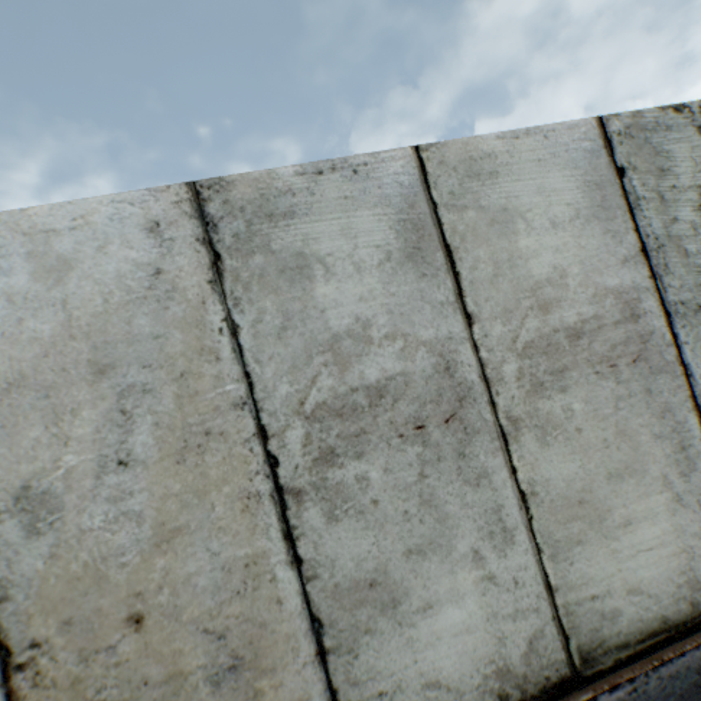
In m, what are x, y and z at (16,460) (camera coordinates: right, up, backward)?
(-1.43, -0.48, -1.99)

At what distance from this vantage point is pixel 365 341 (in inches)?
92.6

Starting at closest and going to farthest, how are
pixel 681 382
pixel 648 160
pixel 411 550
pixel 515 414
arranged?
pixel 411 550, pixel 515 414, pixel 681 382, pixel 648 160

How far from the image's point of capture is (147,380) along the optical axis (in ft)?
7.01

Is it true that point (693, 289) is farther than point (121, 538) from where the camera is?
Yes

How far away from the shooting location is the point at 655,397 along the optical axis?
8.53ft

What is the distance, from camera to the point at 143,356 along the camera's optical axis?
215 centimetres

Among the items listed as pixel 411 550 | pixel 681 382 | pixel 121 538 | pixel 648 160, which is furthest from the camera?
pixel 648 160

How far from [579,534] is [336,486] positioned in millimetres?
1325

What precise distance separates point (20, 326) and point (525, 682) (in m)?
2.92

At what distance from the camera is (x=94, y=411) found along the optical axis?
6.81 ft

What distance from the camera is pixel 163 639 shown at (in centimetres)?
198

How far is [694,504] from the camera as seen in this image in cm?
254

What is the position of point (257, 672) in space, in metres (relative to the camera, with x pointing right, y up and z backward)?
(-0.41, -1.44, -2.02)

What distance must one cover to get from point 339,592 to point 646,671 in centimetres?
167

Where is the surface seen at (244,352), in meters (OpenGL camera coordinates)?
(-0.51, -0.01, -2.24)

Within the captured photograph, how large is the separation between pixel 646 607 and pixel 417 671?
4.25 feet

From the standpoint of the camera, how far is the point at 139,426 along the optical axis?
2.10m

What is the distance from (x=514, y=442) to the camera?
241 cm

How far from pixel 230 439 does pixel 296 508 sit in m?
0.45

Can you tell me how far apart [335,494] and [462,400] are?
808mm

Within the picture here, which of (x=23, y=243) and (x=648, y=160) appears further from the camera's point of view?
(x=648, y=160)

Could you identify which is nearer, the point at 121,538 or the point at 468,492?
the point at 121,538
